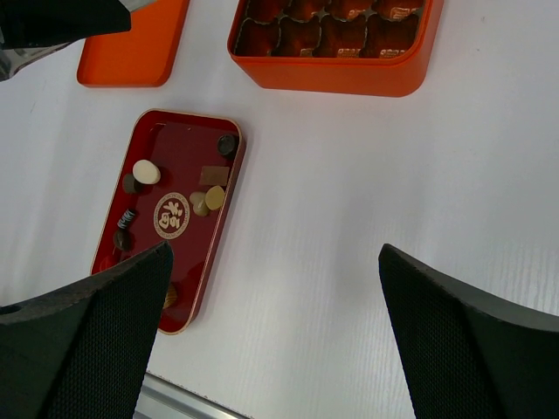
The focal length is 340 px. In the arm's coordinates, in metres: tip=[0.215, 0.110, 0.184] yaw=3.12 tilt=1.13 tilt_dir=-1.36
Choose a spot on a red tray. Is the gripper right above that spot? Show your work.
Red tray: pixel (179, 141)
Where the gripper would land: (363, 264)
Gap right in the picture ≈ -0.216 m
Gap up in the picture ≈ 0.150 m
Picture right, in the arm's axes = (cos(yaw), sin(yaw)) = (cos(3.12), sin(3.12)) = (-1.000, 0.022)
Picture up, in the arm's axes = (-sin(yaw), cos(yaw)) = (-0.022, -1.000)
Move = gap right × picture right + gap up × picture up = -0.216 × (-1.000, 0.022) + 0.150 × (-0.022, -1.000) = (0.213, -0.155) m
Goal = tip + move = (0.215, 0.110) + (0.213, -0.155) = (0.428, -0.045) m
Length of the move = √(0.213² + (-0.155)²) = 0.263 m
Lined up (within 0.02 m)? 0.263 ≥ 0.02, so no
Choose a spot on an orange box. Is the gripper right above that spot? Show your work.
Orange box: pixel (355, 65)
Where the gripper would land: (363, 264)
Gap right in the picture ≈ 0.013 m, after correcting for the viewing angle (in raw pixels, the point is left of the landing spot)
Gap up in the picture ≈ 0.159 m
Picture right, in the arm's axes = (cos(yaw), sin(yaw)) = (cos(3.12), sin(3.12)) = (-1.000, 0.022)
Picture up, in the arm's axes = (-sin(yaw), cos(yaw)) = (-0.022, -1.000)
Move = gap right × picture right + gap up × picture up = 0.013 × (-1.000, 0.022) + 0.159 × (-0.022, -1.000) = (-0.016, -0.159) m
Goal = tip + move = (0.215, 0.110) + (-0.016, -0.159) = (0.199, -0.049) m
Length of the move = √((-0.016)² + (-0.159)²) = 0.160 m
Lined up (within 0.02 m)? 0.160 ≥ 0.02, so no
